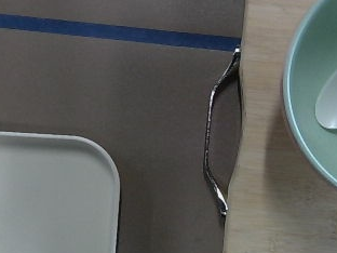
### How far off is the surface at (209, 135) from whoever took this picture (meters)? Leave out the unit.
0.346

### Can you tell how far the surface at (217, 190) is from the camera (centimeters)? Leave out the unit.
34.0

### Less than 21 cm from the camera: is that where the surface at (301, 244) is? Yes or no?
no

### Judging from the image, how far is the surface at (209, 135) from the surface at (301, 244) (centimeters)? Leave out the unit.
9.5

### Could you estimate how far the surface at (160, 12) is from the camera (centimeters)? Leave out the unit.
35.4

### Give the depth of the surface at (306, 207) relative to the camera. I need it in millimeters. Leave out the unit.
324

